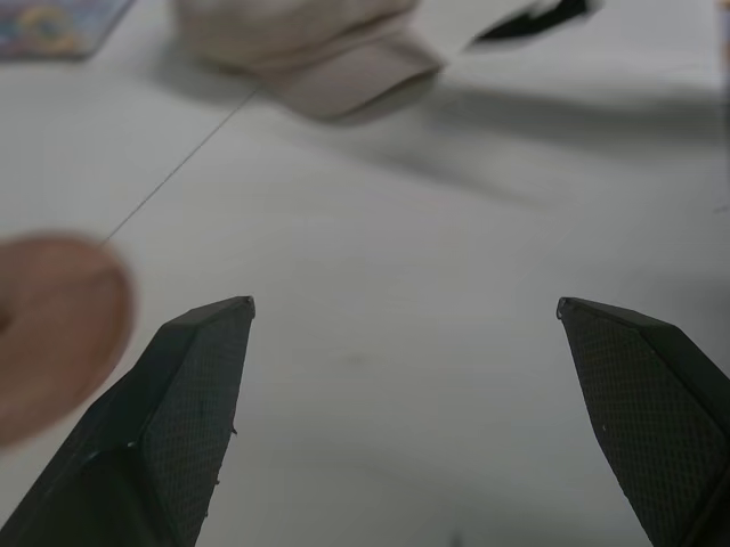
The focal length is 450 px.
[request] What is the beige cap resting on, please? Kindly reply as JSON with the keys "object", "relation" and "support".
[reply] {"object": "beige cap", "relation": "on", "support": "white surface"}
[request] Can you tell me whether pixel (394, 56) or pixel (663, 452) is closer to the camera?
[reply] Between pixel (394, 56) and pixel (663, 452), the one closer to the camera is pixel (663, 452).
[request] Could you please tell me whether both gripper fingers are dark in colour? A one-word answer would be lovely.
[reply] Yes
[request] In this picture, how far from the camera is the cap at (308, 45)?
[reply] The picture puts the cap at (308, 45) at a depth of 14.7 in.
[request] Quick one: depth of pixel (123, 30)?
[reply] Pixel (123, 30) is at a depth of 17.7 in.
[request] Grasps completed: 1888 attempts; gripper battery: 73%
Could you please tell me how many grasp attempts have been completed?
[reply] 1888 attempts
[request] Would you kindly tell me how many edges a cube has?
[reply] 12 edges
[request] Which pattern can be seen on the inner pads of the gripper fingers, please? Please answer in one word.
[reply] Grid
